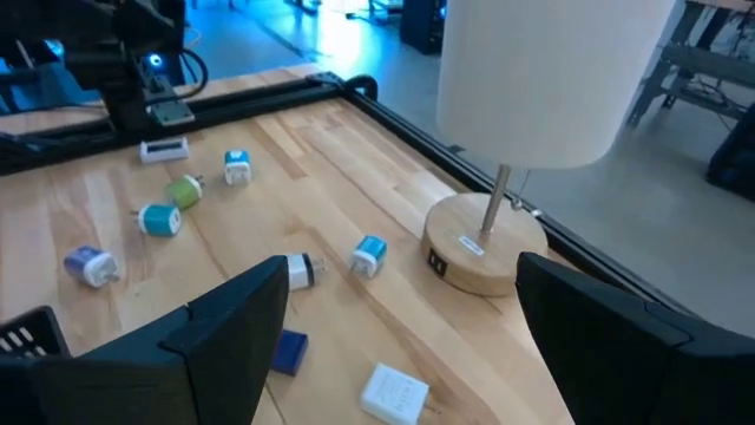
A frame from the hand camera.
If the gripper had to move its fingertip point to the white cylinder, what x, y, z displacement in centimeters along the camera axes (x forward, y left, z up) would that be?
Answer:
(14.0, -10.1, 11.7)
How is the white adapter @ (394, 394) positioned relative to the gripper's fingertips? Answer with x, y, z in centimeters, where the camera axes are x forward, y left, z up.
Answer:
(19.5, -0.5, -12.8)
